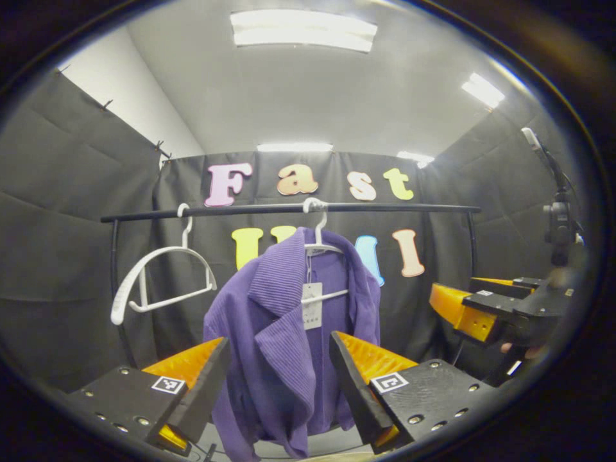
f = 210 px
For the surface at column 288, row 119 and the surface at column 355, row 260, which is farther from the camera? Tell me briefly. the surface at column 288, row 119
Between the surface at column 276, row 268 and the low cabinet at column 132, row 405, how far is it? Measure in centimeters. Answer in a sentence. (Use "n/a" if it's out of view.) n/a
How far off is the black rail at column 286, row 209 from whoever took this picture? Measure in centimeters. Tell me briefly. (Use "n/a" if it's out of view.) 37.9 centimeters, roughly.
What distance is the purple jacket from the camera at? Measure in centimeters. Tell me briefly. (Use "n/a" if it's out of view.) Somewhere near 21.0 centimeters.
